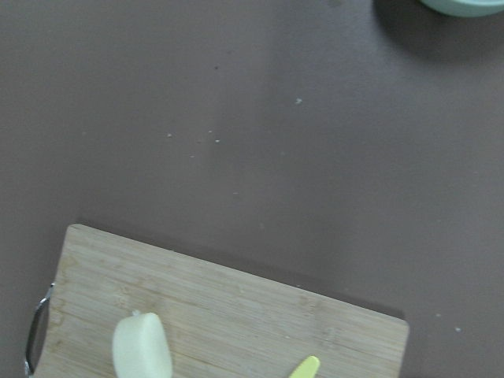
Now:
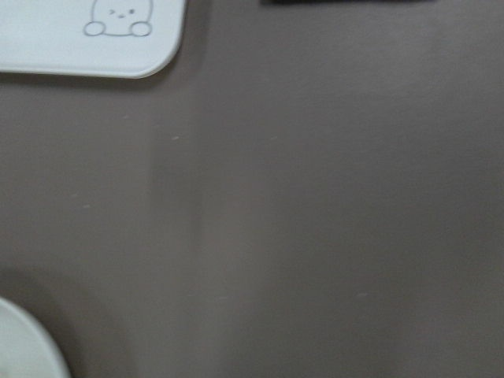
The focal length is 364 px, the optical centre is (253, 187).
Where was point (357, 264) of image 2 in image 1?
[83, 114]
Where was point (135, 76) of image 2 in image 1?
out of view
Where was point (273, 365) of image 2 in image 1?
[25, 171]
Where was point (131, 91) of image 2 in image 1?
out of view
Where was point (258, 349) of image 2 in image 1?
[19, 160]
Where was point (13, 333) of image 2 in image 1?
out of view
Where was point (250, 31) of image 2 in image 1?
out of view
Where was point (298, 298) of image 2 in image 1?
[47, 131]
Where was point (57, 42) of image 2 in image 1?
out of view
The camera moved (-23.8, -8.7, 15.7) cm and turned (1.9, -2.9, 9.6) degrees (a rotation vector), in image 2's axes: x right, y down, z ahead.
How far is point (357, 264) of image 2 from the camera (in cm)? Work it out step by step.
In image 1: (83, 114)
Lens distortion: small
Corrected for the turn = (83, 114) rotated by (-1.9, 2.9, -9.6) degrees = (97, 155)
Disparity in x = 97 - 357 = -260 px
Pixels from centre = 97 - 253 = -156 px
Depth = (focal length * move right - pixels from centre * move ahead) / disparity = (364 * (-23.8) - (-156) * 15.7) / (-260) = (-8663.2 - (-2449.2)) / (-260) = -6214 / (-260) = 23.9 cm
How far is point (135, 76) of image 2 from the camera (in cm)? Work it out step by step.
In image 1: out of view, so can't triangulate
Depth ~ 27.5 cm
